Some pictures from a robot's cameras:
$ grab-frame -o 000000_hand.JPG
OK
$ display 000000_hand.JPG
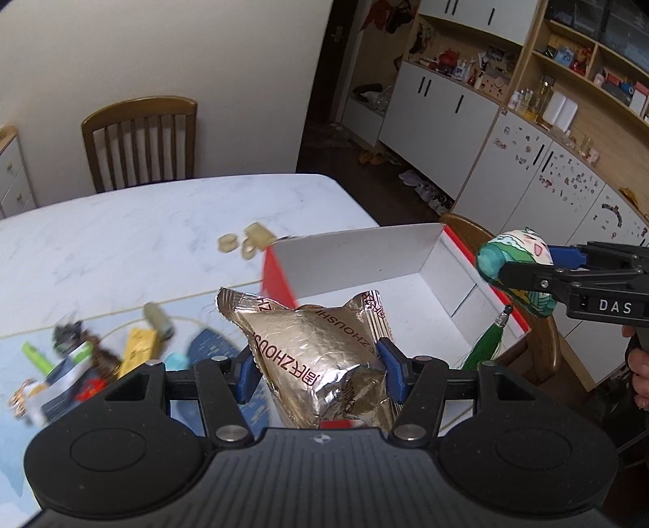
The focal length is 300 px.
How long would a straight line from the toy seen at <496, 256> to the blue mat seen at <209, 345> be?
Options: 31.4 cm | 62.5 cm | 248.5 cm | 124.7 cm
31.4 cm
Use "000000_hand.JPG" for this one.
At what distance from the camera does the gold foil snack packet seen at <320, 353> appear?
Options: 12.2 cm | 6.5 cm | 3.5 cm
12.2 cm
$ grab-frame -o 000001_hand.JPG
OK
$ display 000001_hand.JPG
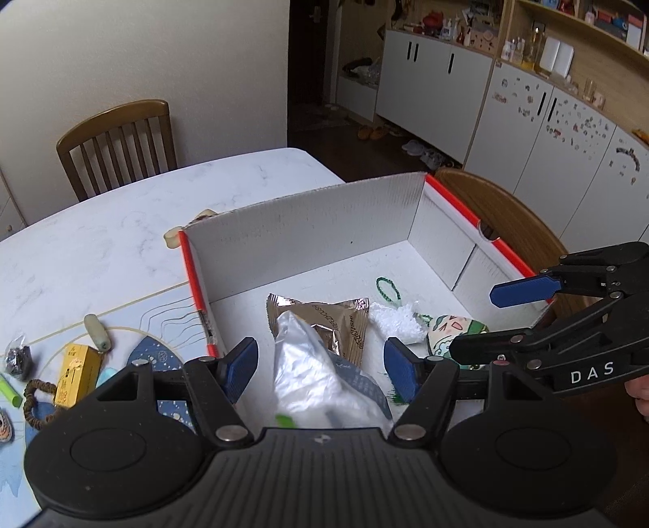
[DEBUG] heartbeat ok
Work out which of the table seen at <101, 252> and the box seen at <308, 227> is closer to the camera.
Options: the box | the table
the box
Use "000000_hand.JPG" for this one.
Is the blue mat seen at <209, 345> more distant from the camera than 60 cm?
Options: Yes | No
No
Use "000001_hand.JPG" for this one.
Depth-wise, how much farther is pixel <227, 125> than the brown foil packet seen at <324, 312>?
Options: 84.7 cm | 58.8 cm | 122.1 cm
84.7 cm
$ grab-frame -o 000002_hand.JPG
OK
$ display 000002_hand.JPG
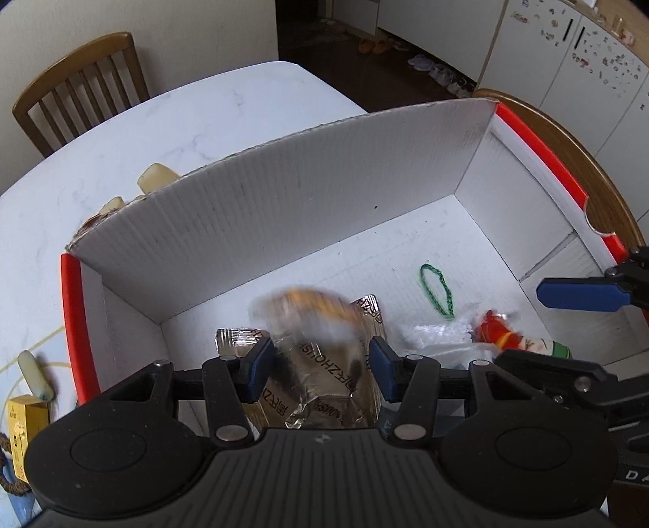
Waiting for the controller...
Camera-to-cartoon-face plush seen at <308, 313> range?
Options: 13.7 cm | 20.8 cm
13.7 cm
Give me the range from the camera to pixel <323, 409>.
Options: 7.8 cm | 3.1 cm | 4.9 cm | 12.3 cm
12.3 cm
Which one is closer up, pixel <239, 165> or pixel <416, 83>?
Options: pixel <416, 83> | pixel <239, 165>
pixel <239, 165>
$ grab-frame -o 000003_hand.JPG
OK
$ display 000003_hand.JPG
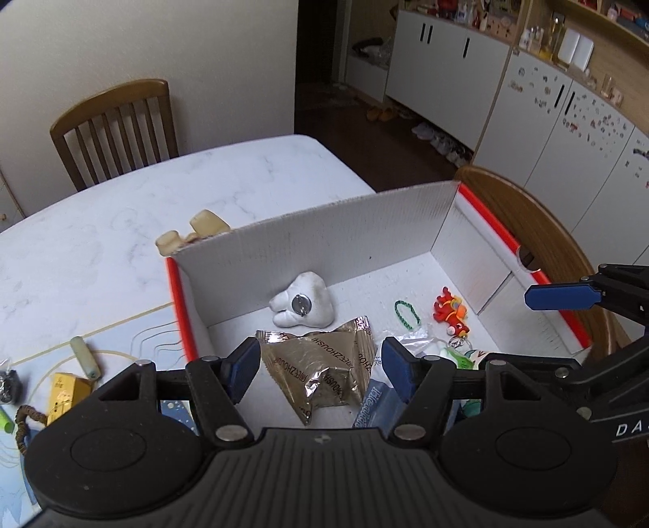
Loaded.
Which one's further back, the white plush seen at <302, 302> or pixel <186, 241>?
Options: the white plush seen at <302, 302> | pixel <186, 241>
pixel <186, 241>
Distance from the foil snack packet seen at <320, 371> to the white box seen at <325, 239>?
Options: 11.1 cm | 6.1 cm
11.1 cm
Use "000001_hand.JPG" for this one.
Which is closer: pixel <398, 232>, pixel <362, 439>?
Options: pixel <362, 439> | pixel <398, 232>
pixel <362, 439>
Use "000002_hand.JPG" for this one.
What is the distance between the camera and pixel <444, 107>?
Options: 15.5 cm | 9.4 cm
15.5 cm
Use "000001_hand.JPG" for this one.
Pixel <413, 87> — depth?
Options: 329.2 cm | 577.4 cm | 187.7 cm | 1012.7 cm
187.7 cm
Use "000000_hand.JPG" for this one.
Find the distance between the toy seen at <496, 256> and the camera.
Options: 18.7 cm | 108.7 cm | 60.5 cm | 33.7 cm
18.7 cm
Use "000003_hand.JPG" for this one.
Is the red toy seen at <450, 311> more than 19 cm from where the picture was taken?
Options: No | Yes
Yes
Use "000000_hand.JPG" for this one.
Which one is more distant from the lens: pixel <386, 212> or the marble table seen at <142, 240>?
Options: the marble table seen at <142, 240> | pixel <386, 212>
pixel <386, 212>
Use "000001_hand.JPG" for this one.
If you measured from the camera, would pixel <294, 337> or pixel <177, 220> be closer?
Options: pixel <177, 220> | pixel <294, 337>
pixel <294, 337>
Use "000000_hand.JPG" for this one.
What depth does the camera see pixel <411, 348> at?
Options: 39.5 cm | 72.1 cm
39.5 cm
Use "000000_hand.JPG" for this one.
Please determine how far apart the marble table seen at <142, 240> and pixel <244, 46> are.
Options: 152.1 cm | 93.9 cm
93.9 cm
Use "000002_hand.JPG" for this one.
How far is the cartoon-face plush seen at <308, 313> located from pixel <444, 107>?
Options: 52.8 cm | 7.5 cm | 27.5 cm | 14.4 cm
14.4 cm
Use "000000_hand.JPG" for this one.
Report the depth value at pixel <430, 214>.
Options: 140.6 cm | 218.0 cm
218.0 cm
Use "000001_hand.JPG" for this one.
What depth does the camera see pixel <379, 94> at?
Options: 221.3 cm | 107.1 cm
221.3 cm
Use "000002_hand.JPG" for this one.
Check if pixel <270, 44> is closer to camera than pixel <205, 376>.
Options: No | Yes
No
